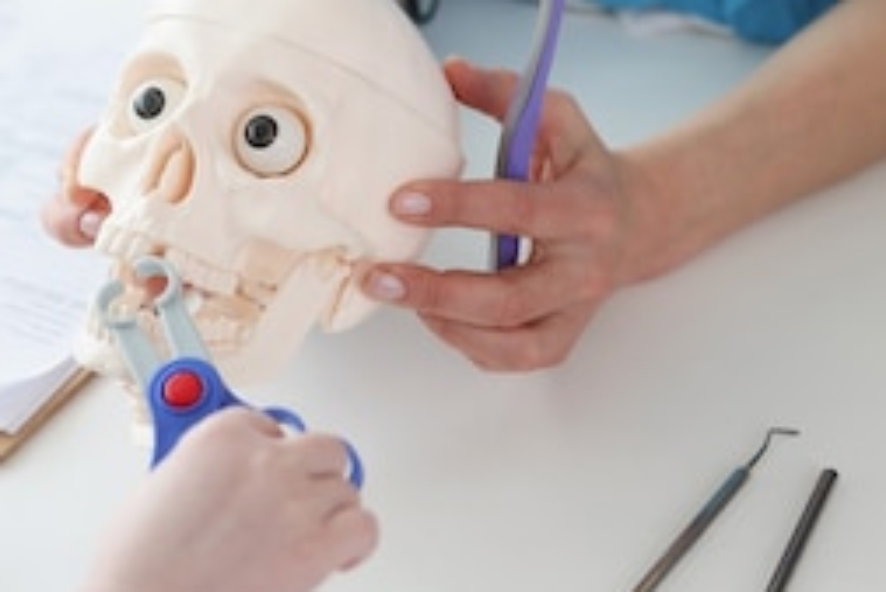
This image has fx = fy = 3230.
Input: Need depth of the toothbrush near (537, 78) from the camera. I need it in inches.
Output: 57.1 inches
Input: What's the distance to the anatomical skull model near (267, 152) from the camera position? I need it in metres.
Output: 1.422 metres
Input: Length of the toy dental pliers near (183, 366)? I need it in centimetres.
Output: 13.7 centimetres
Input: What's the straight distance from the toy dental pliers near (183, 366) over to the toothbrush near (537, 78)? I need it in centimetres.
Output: 22.0 centimetres
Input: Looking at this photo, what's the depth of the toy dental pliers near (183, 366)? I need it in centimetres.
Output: 137.6 centimetres
